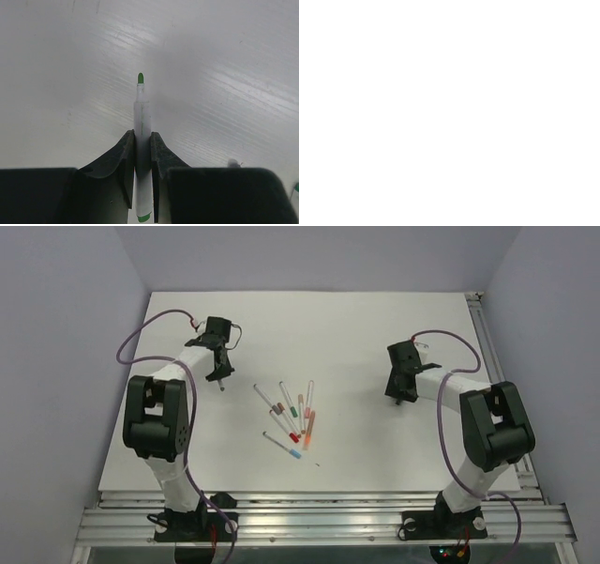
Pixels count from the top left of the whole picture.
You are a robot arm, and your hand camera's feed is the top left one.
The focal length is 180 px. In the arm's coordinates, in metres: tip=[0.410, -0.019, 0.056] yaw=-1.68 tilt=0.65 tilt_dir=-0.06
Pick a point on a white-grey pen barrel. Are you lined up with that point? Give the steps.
White-grey pen barrel: pixel (141, 116)
Going straight down, the gripper lands at: (143, 134)
Offset right in the picture ≈ -0.001 m
Offset up in the picture ≈ 0.015 m
Picture right, in the arm's axes = (cos(yaw), sin(yaw)) = (cos(-1.68), sin(-1.68)) = (-0.109, -0.994)
Picture up, in the arm's axes = (-sin(yaw), cos(yaw)) = (0.994, -0.109)
Move = offset right × picture right + offset up × picture up = -0.001 × (-0.109, -0.994) + 0.015 × (0.994, -0.109) = (0.015, -0.001) m
Goal = tip + move = (0.410, -0.019) + (0.015, -0.001) = (0.425, -0.020) m
Length of the move = √(0.015² + (-0.001)²) = 0.015 m
Lined up (within 0.02 m)? 0.015 < 0.02, so yes
